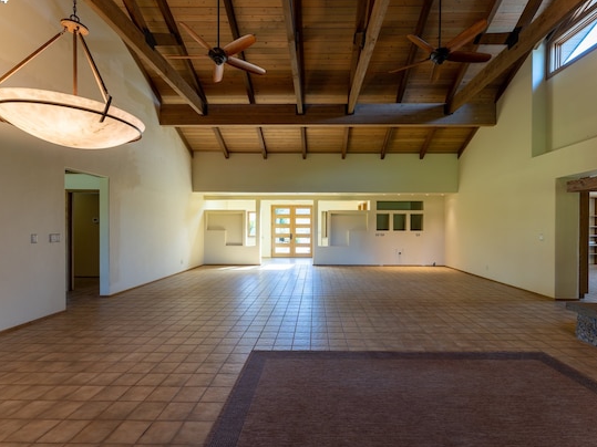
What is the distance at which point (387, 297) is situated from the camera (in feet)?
18.3

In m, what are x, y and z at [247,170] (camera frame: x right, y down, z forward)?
(-1.47, -1.53, 9.08)

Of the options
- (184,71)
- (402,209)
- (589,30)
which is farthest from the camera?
(402,209)

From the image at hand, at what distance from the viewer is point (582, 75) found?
465 cm

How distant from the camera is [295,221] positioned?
41.1ft

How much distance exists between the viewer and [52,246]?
4.42 meters

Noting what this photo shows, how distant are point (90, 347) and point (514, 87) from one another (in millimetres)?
8151

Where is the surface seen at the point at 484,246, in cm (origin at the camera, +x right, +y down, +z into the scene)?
(459, 56, 734)

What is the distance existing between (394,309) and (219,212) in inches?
281

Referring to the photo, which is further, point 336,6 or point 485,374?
point 336,6

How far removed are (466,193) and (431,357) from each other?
262 inches

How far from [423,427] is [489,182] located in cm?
678

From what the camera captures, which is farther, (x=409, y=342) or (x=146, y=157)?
(x=146, y=157)

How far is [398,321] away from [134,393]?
312cm

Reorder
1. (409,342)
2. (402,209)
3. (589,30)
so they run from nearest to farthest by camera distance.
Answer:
(409,342) < (589,30) < (402,209)

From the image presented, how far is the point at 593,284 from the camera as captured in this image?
6.45 metres

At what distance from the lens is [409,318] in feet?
13.9

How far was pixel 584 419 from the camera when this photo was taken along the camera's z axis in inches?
76.4

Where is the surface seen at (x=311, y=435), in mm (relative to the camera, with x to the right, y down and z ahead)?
(86, 1307, 1881)

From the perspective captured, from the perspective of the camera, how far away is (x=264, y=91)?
684 cm

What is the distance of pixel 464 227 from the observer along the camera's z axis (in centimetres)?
844

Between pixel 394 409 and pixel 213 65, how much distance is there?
21.5 feet
